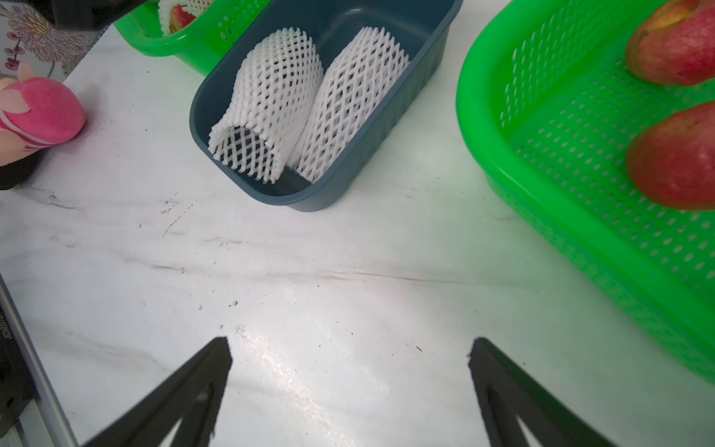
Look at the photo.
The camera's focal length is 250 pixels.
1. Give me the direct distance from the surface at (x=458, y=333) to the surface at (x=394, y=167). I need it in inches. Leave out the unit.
5.6
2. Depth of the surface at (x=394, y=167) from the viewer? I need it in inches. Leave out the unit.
9.4
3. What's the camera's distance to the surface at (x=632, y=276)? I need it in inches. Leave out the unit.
4.0
